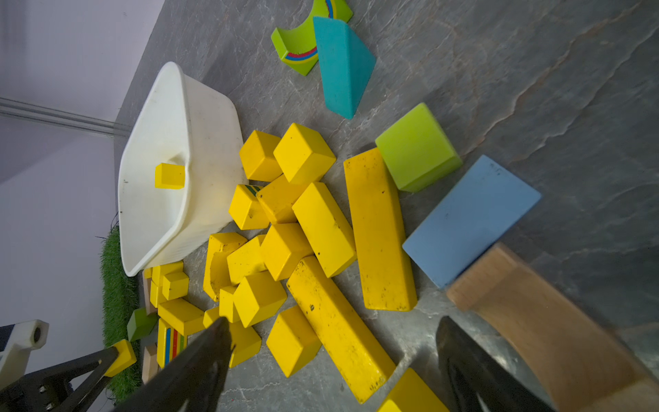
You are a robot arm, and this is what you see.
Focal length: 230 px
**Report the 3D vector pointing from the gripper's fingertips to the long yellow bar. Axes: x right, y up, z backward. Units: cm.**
(0.5, -3.1, -6.2)

